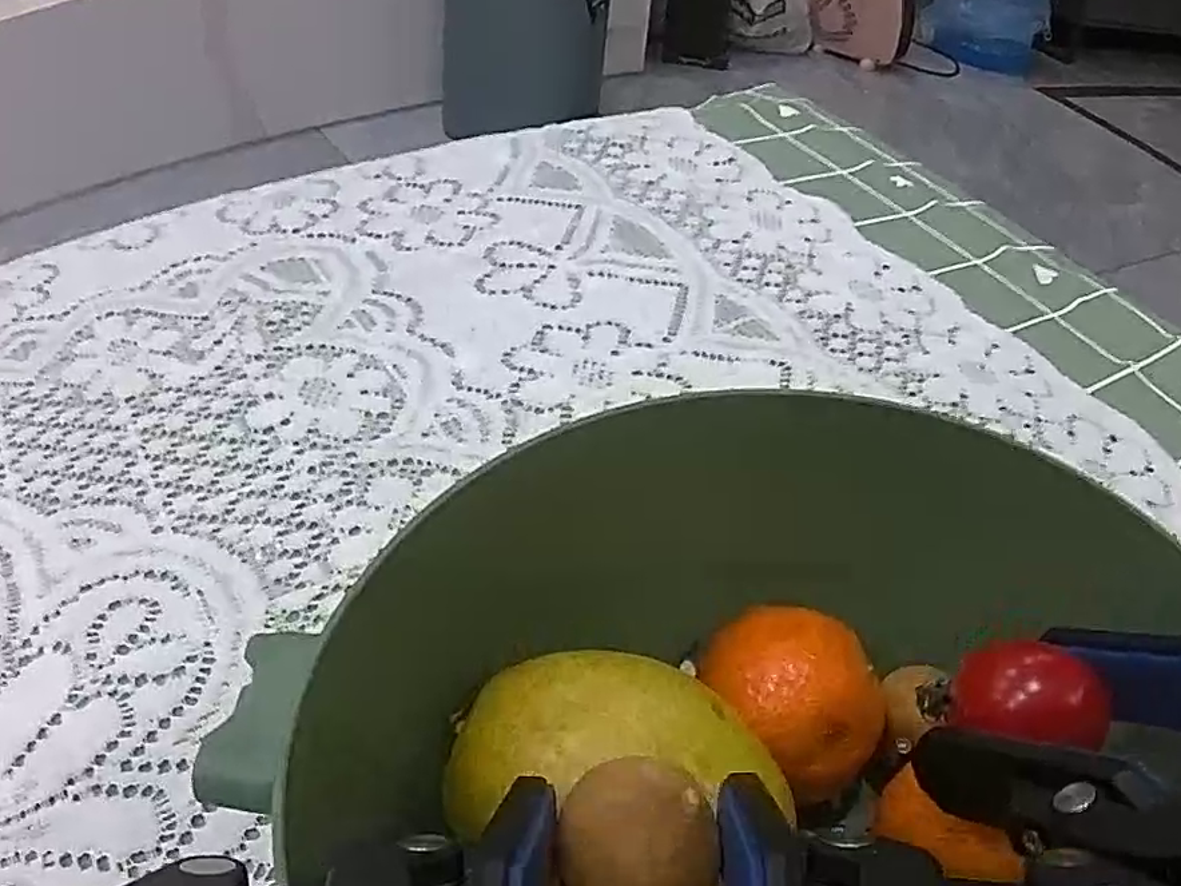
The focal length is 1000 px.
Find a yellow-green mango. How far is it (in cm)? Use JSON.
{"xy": [599, 727], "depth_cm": 17.9}
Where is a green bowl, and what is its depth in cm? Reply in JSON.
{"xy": [772, 497], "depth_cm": 22.8}
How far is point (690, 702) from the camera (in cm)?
18.8
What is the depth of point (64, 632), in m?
0.251
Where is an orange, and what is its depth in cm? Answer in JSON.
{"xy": [795, 698], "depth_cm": 21.3}
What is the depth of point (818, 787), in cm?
21.8
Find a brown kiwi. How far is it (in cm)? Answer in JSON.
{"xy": [639, 845], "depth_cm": 14.5}
